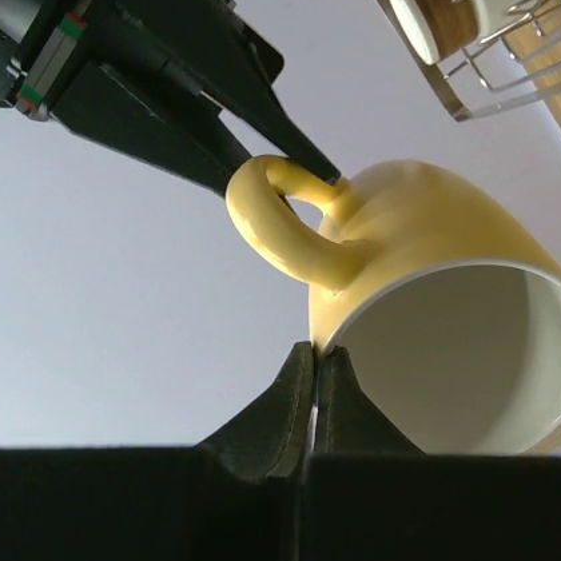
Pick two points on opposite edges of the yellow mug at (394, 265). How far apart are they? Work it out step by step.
Physical span ~ 11.5 cm
Edge pixels: (279, 157), (560, 420)
Apparent span = sqrt((560 - 279)**2 + (420 - 157)**2) = 385 px
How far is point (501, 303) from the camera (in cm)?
17.2
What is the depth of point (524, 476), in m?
0.033
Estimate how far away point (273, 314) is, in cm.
62.9
